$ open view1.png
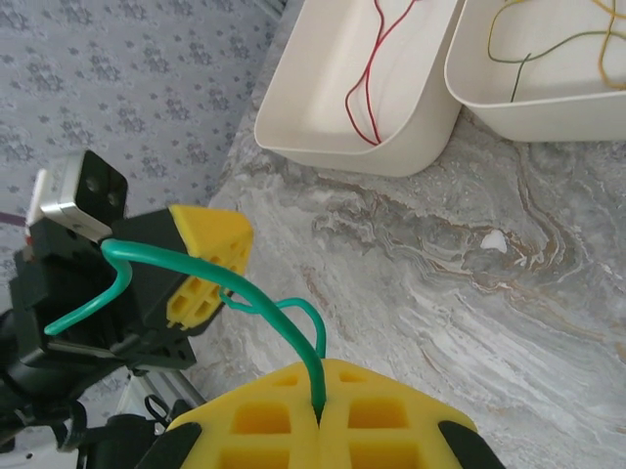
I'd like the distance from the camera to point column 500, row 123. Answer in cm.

roughly 28.4 cm

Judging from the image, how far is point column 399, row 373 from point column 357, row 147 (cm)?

roughly 25.7 cm

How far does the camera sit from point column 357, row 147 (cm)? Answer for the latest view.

roughly 45.3 cm

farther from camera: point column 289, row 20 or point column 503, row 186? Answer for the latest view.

point column 289, row 20

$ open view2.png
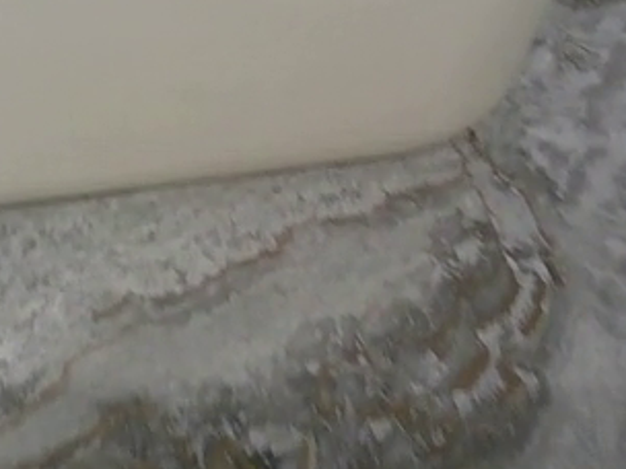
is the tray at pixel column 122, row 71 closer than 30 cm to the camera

yep

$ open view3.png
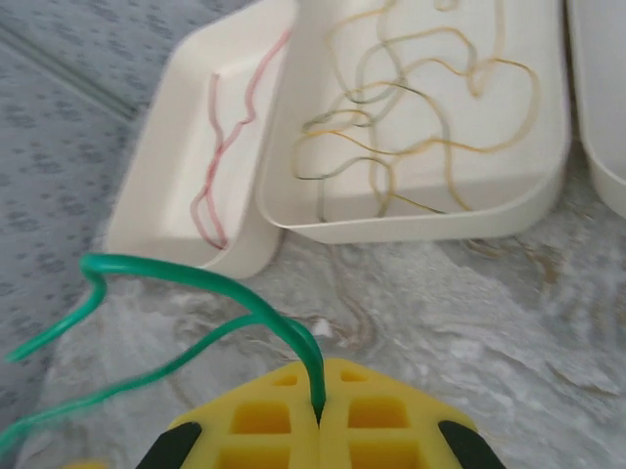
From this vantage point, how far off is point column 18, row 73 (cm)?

roughly 67.3 cm

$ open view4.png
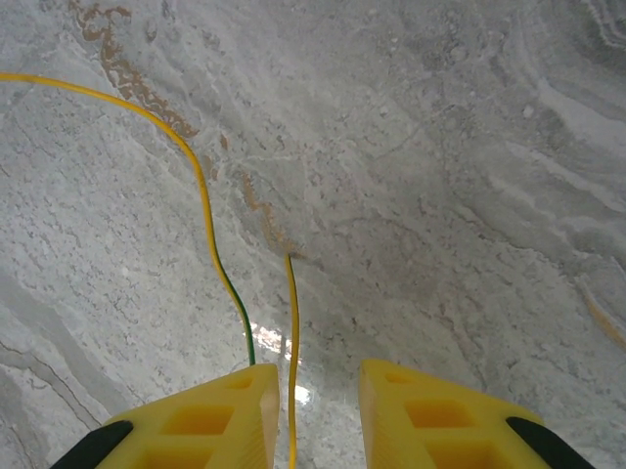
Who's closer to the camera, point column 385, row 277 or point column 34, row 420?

point column 385, row 277

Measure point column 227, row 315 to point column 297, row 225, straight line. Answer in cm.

roughly 3.9 cm

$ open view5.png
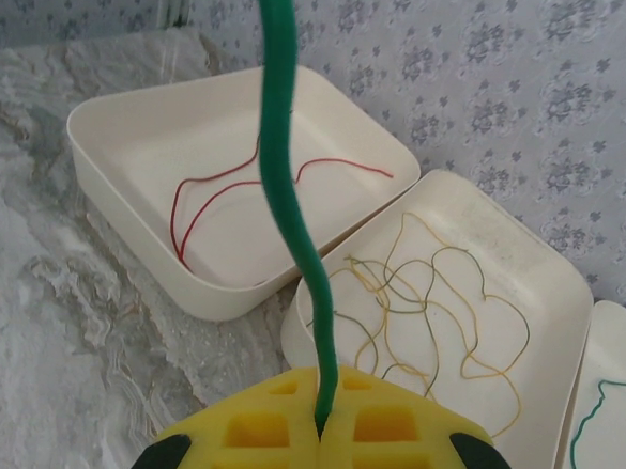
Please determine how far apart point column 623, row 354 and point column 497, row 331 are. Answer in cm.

roughly 17.3 cm

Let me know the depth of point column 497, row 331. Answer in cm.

roughly 51.2 cm

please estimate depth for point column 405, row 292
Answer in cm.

roughly 49.7 cm

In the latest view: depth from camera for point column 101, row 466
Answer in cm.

roughly 29.1 cm

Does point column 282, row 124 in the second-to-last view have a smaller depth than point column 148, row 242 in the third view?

yep

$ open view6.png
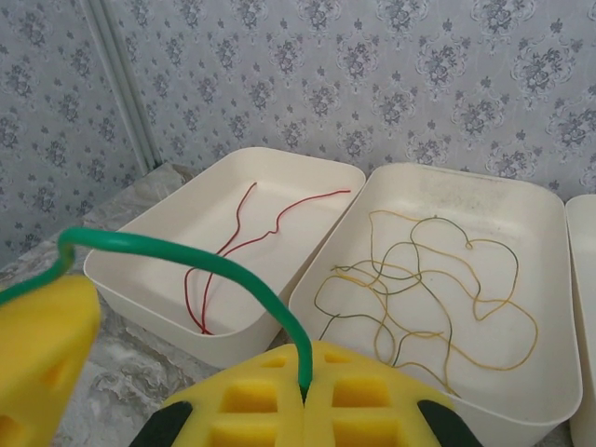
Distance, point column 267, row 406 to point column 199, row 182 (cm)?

roughly 54.6 cm

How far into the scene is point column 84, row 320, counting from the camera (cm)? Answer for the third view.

roughly 61.8 cm

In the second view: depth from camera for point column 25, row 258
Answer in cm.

roughly 19.4 cm

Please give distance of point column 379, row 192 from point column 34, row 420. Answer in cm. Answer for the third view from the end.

roughly 16.5 cm

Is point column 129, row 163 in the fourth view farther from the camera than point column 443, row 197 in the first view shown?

nope

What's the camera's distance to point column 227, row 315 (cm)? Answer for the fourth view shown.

roughly 12.6 cm

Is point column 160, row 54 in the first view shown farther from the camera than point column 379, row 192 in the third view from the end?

yep

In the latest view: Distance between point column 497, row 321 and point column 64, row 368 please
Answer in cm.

roughly 44.7 cm

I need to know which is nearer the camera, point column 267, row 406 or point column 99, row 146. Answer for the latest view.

point column 267, row 406

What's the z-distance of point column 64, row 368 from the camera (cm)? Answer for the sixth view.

roughly 6.9 cm

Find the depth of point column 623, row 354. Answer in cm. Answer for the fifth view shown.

roughly 52.8 cm

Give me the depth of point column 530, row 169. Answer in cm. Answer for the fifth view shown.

roughly 51.7 cm

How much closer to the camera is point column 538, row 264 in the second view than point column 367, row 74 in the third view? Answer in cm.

23.9 cm

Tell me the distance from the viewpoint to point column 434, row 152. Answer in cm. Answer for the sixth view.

roughly 54.8 cm

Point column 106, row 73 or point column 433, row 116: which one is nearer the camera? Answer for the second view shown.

point column 106, row 73

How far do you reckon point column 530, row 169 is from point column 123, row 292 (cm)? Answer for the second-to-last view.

roughly 48.3 cm

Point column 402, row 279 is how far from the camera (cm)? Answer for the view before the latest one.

roughly 50.9 cm

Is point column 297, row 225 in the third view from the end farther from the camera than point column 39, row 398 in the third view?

nope

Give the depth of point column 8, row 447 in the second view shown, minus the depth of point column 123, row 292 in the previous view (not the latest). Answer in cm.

-21.0 cm

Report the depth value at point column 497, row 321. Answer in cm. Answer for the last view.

roughly 41.4 cm

